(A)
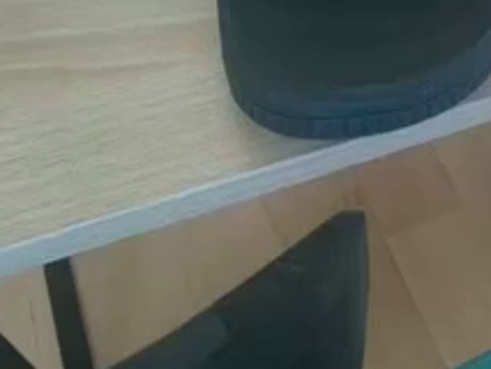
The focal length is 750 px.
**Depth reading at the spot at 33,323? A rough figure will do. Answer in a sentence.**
That's 36cm.

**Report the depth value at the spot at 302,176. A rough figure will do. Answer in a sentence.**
That's 23cm.

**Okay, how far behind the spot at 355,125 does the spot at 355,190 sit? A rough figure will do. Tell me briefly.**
Something like 18cm.

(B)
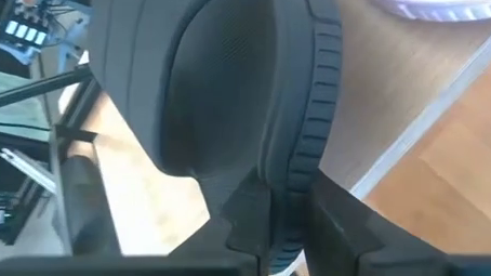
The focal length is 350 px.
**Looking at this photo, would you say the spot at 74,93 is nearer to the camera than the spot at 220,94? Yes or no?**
no

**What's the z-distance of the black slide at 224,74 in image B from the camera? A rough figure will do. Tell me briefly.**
Depth: 12cm.

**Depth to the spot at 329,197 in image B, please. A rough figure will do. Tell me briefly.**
Roughly 8cm from the viewpoint.

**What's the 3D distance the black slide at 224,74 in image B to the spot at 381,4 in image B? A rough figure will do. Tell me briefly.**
Just about 7cm.

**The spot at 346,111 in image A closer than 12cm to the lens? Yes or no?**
no

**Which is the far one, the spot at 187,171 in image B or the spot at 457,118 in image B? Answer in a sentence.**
The spot at 457,118 in image B sits farther back.

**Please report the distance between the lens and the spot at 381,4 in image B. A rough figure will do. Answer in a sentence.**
It's about 14cm away.

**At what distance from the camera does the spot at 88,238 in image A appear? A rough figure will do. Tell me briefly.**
22cm, roughly.

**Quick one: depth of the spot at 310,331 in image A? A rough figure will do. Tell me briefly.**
About 8cm from the camera.

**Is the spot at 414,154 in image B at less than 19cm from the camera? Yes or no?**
no

